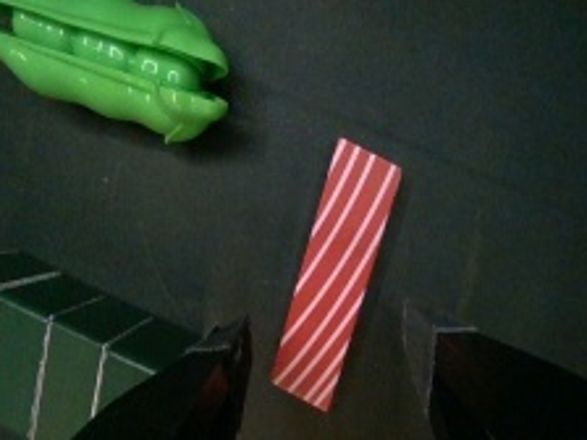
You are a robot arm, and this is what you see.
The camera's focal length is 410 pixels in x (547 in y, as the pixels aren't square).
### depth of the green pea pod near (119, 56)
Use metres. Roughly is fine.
0.13 m

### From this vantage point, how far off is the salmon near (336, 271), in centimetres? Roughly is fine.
14 cm

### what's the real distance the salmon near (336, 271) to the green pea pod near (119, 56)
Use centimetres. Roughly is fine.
9 cm

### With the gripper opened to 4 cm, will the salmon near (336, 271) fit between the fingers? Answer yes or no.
yes

